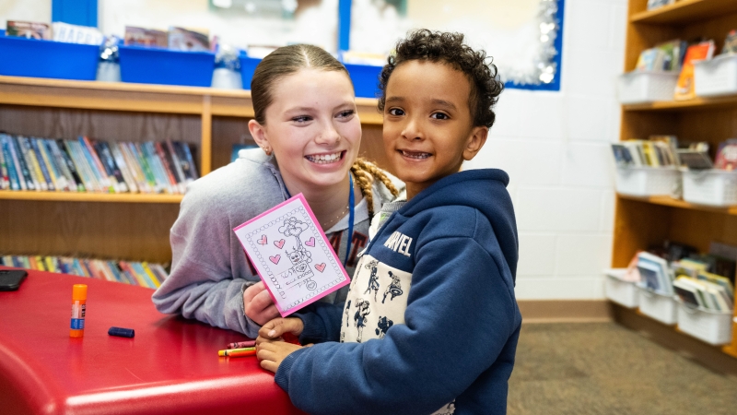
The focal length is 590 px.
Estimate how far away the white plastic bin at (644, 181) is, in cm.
284.4
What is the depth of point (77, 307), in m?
0.969
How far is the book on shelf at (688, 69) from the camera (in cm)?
270.9
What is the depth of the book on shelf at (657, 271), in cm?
275.4
